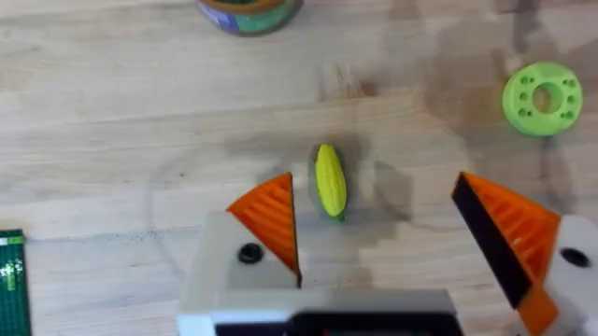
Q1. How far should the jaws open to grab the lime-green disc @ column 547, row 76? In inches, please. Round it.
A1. Somewhere near 4 inches.

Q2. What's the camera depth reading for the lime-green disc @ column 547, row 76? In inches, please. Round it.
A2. About 16 inches.

